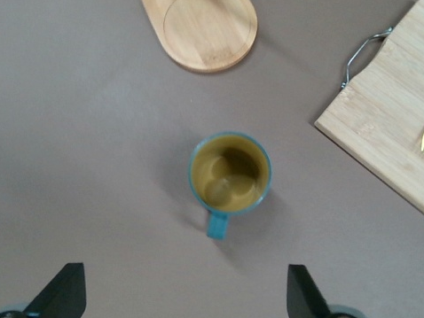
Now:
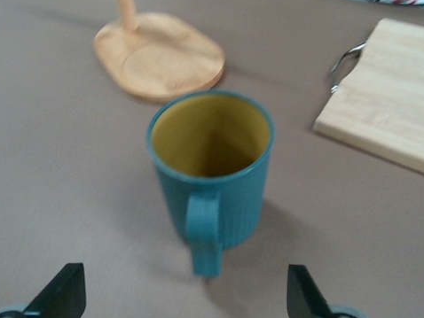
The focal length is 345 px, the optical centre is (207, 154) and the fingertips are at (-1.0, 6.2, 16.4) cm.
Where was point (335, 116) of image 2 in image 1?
[333, 119]
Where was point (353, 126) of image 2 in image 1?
[343, 132]
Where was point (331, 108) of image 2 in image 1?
[332, 110]
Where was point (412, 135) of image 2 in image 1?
[383, 149]
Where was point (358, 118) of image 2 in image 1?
[350, 125]
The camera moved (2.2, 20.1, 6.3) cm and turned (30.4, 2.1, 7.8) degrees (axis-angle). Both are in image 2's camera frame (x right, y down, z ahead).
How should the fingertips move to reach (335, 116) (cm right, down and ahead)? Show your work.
Same point in image 1: (333, 119)
Lens distortion: small
With the camera's turn undone = (333, 119) rotated by (-30.4, -2.1, -7.8) degrees = (335, 292)
Shift in y = 292 - 116 = 176 px
Pixels from centre = 292 - 154 = 138 px
Depth = (focal length × move down - pixels from centre × move ahead) / shift = (345 × 20.1 - 138 × 6.3) / 176 = (6934.5 - 869.4) / 176 = 6065.1 / 176 = 34.5 cm
Right of the camera = (x - centre x) × depth / focal length = (335 - 207) × 34.5 / 345 = 12.8 cm
Down from the camera = (y - centre y) × depth / focal length = (116 - 154) × 34.5 / 345 = -3.8 cm
From the fingertips = (right, down, depth) - fingertips = (12.8, -3.8, 34.5) - (-1.0, 6.2, 16.4) = (13.8, -10.0, 18.1) cm
Between the fingers? no
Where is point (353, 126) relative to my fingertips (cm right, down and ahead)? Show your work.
Same point in image 1: (343, 132)
Lens distortion: small
With the camera's turn undone = (343, 132) rotated by (-30.4, -2.1, -7.8) degrees = (350, 306)
Shift in y = 306 - 126 = 180 px
Pixels from centre = 306 - 154 = 152 px
Depth = (focal length × move down - pixels from centre × move ahead) / shift = (345 × 20.1 - 152 × 6.3) / 180 = (6934.5 - 957.6) / 180 = 5976.9 / 180 = 33.2 cm
Right of the camera = (x - centre x) × depth / focal length = (353 - 207) × 33.2 / 345 = 14.0 cm
Down from the camera = (y - centre y) × depth / focal length = (126 - 154) × 33.2 / 345 = -2.7 cm
From the fingertips = (right, down, depth) - fingertips = (14.0, -2.7, 33.2) - (-1.0, 6.2, 16.4) = (15.0, -8.9, 16.8) cm
Between the fingers? no
